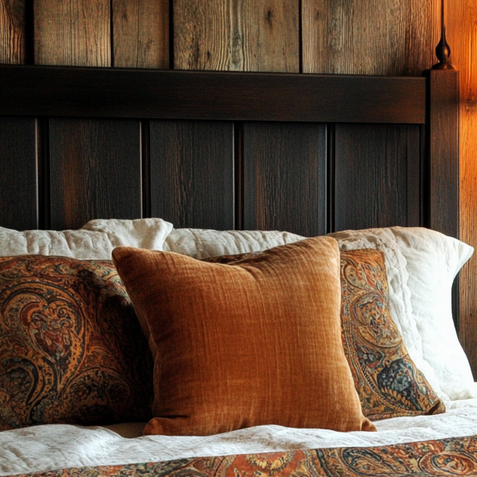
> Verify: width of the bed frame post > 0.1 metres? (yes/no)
no
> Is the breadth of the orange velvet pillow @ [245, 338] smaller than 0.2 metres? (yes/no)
no
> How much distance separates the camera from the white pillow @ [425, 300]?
about 3.00 metres
